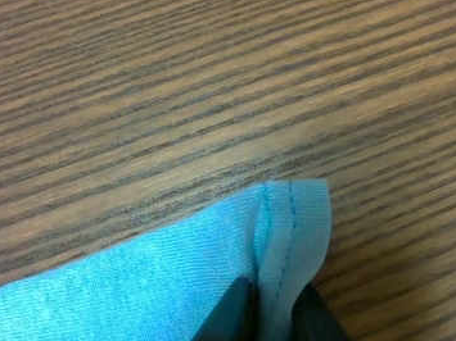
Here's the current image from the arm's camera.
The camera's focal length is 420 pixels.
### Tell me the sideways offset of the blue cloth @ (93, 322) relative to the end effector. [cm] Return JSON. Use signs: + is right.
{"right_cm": -4.1}

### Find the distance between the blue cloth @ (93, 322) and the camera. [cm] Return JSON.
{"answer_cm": 9.5}

